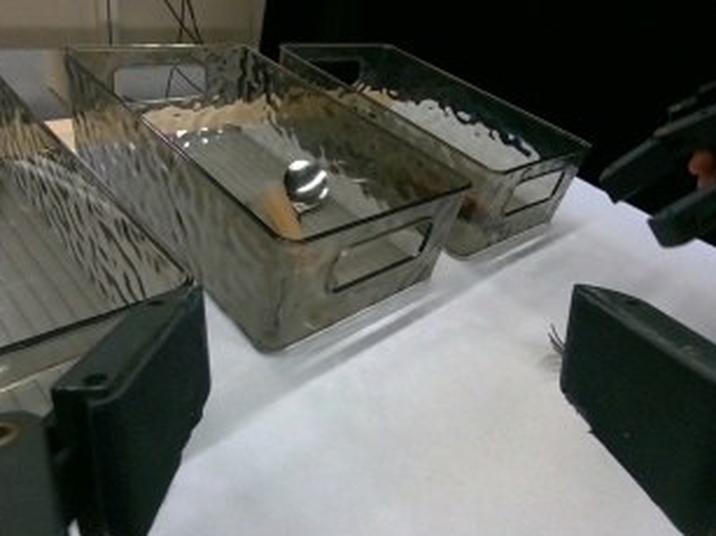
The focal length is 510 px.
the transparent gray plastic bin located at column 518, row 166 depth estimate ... 36.1 cm.
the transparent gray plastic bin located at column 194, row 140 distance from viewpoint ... 44.5 cm.
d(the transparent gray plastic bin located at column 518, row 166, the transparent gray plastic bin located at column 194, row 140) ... 27.4 cm.
